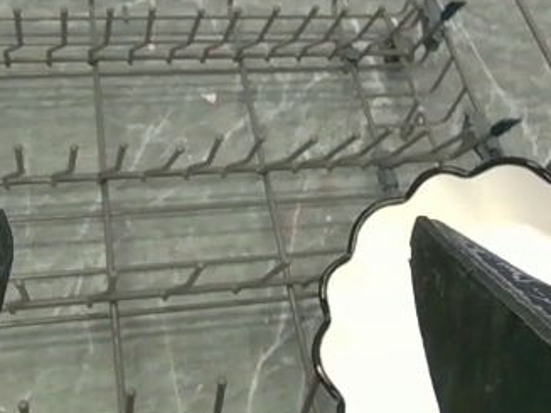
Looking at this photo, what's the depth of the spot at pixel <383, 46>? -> 64.5 centimetres
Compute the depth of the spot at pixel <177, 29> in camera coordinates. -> 60.7 centimetres
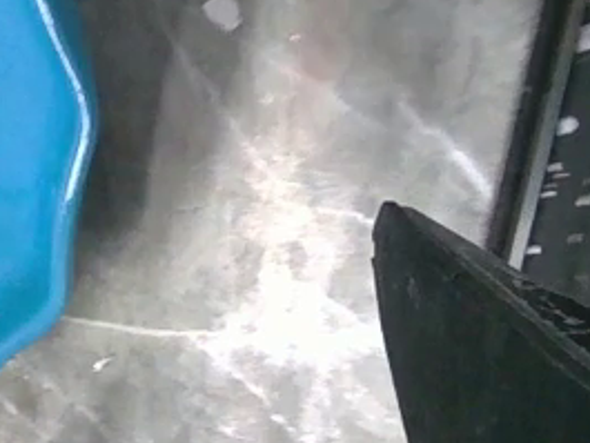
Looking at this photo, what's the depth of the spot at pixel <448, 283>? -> 11.9 centimetres
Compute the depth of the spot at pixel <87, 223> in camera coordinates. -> 25.8 centimetres
